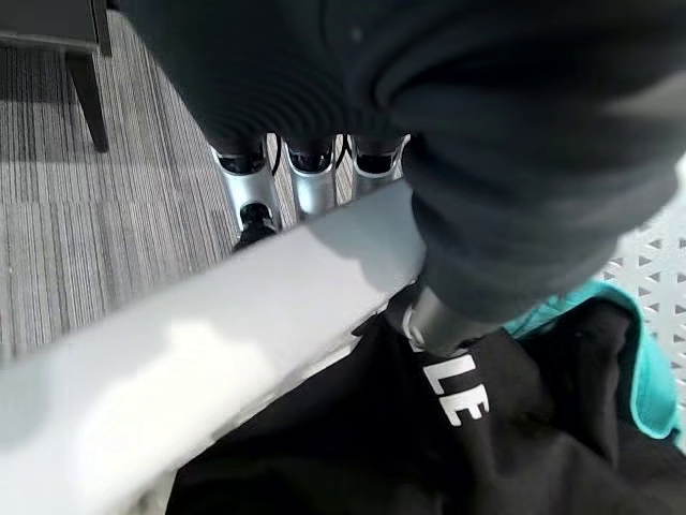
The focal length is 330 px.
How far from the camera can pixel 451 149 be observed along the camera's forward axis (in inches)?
2.27

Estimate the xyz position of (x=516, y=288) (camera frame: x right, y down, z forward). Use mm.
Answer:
(35, 2, 71)

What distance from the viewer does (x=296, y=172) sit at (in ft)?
0.441

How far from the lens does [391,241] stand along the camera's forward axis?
0.089 metres

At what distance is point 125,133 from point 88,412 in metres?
0.776

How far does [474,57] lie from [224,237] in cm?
71.0

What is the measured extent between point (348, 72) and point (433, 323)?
0.067 metres

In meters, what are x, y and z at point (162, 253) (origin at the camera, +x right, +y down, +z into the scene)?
(-0.353, -0.044, 0.631)

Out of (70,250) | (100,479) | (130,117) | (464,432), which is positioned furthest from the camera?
(130,117)

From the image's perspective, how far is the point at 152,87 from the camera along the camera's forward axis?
0.713 metres

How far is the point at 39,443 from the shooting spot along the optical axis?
6.1cm

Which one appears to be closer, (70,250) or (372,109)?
(372,109)

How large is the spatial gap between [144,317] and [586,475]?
16.2 centimetres

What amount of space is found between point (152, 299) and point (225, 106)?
0.154 feet

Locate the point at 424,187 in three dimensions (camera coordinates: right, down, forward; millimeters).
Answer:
(15, -18, 66)

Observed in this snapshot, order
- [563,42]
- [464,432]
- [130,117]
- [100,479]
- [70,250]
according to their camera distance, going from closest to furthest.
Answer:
[563,42], [100,479], [464,432], [70,250], [130,117]

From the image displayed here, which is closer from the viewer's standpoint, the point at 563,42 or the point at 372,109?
the point at 563,42

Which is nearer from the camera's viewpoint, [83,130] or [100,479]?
[100,479]

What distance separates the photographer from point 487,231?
6.1 centimetres

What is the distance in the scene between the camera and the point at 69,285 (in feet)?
1.793

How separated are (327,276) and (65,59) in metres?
0.884

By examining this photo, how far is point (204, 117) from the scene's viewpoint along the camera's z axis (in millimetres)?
83

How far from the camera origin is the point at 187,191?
2.257 feet
